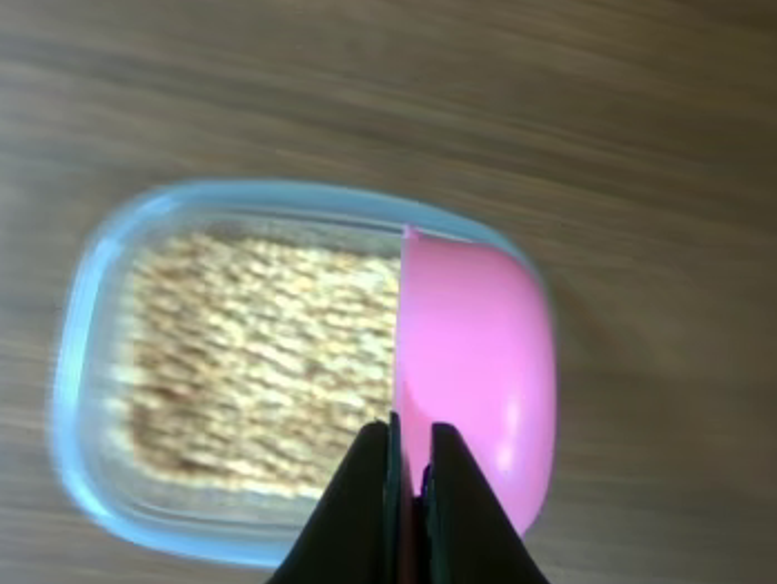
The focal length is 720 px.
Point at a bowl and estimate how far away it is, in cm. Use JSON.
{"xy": [179, 509], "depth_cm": 22.7}
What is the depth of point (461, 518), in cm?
6.7
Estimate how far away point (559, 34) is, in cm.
37.5
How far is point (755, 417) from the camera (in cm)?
35.5
